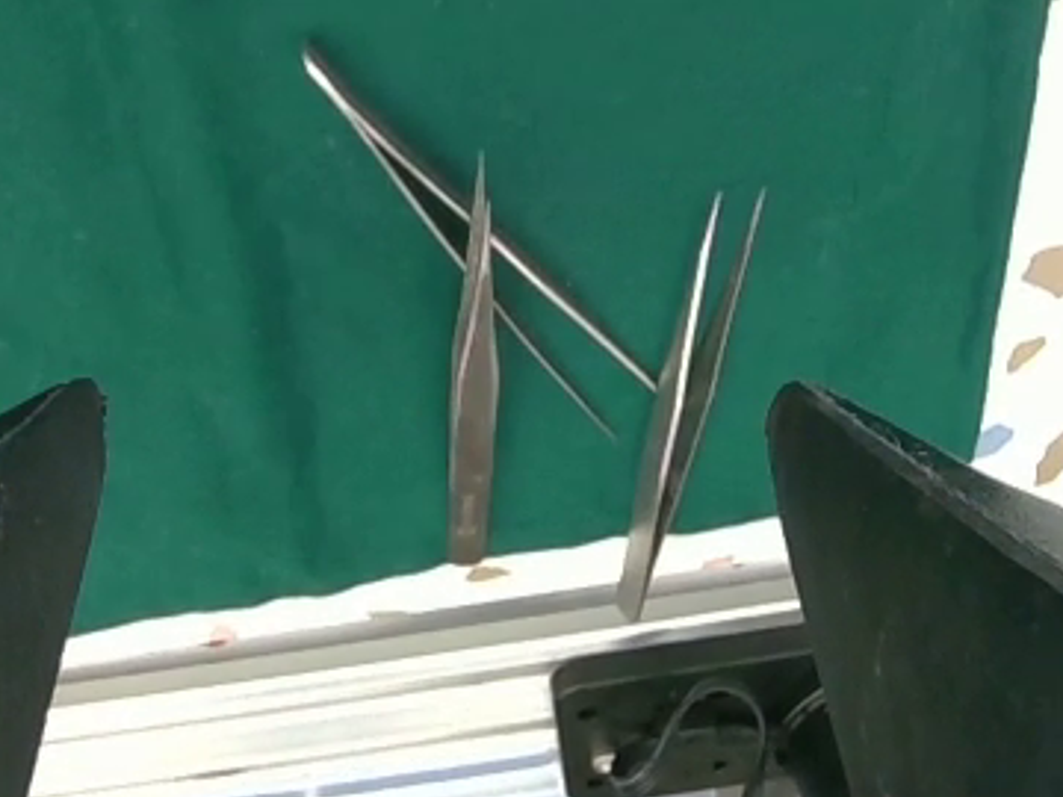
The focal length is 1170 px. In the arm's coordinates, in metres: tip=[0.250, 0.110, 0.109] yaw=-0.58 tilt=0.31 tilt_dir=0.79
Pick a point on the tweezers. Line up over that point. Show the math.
Tweezers: at (689, 382)
Where the gripper would land: (408, 88)
Offset right in the picture ≈ 0.068 m
Offset up in the picture ≈ -0.082 m
Picture right, in the arm's axes = (cos(yaw), sin(yaw)) = (cos(-0.58), sin(-0.58)) = (0.836, -0.548)
Picture up, in the arm's axes = (-sin(yaw), cos(yaw)) = (0.548, 0.836)
Move = offset right × picture right + offset up × picture up = 0.068 × (0.836, -0.548) + (-0.082) × (0.548, 0.836) = (0.012, -0.106) m
Target = tip + move = (0.250, 0.110) + (0.012, -0.106) = (0.262, 0.004) m
Length of the move = √(0.012² + (-0.106)²) = 0.107 m
Lined up to begin with (within 0.02 m)? 0.107 ≥ 0.02, so no
